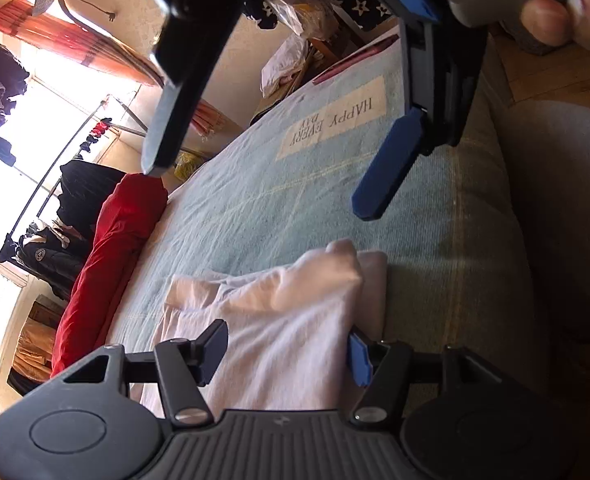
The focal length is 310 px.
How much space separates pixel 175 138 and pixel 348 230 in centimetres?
14.8

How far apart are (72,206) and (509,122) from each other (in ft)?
7.910

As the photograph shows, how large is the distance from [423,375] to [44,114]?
10.278ft

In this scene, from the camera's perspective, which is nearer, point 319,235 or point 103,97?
point 319,235

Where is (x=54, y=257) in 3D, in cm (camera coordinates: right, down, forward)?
(-121.4, 7.4, 118.9)

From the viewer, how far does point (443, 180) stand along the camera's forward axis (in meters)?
0.171

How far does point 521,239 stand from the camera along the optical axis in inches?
5.88

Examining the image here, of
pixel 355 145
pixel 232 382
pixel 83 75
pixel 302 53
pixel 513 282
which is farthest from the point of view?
pixel 83 75

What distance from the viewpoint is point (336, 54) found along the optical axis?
936 mm

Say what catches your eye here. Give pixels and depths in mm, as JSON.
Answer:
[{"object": "bed", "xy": [264, 207], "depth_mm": 322}, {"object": "white shirt", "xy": [284, 326], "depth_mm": 164}]

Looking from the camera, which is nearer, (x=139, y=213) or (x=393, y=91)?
(x=393, y=91)

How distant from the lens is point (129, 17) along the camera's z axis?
3.948 ft

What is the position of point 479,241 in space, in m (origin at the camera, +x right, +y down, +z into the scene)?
(0.100, 0.000, 0.143)

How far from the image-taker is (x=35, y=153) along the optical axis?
1.818 metres

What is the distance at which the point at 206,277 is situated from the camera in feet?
1.005

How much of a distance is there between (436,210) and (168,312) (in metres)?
0.266

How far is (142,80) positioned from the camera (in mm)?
1580

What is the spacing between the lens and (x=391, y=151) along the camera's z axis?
0.429 ft
